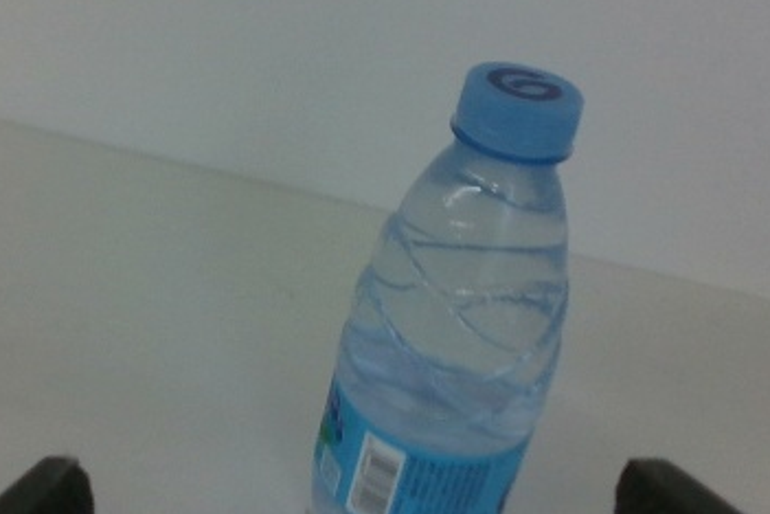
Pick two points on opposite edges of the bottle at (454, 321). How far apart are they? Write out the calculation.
Real size ≈ 6.0 cm
Edge pixels: (357, 291), (558, 353)
Size in pixels = sqrt((558 - 357)^2 + (353 - 291)^2) = 210 px
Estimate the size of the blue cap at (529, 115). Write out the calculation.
Real size ≈ 2.9 cm
Edge pixels: (460, 99), (575, 127)
Size in pixels = sqrt((575 - 460)^2 + (127 - 99)^2) = 118 px
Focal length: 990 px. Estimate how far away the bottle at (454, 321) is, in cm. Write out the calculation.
Depth = focal length * real size / size in pixels = 990 * 6.0 / 210 = 28.3 cm
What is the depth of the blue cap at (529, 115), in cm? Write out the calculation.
Depth = focal length * real size / size in pixels = 990 * 2.9 / 118 = 24.3 cm
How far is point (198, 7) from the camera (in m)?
0.489
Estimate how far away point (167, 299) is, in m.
0.436
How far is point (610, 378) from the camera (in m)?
0.442
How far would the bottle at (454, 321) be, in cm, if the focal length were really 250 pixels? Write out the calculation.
Depth = focal length * real size / size in pixels = 250 * 6.0 / 210 = 7.1 cm
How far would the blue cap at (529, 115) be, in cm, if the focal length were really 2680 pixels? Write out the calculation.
Depth = focal length * real size / size in pixels = 2680 * 2.9 / 118 = 65.9 cm
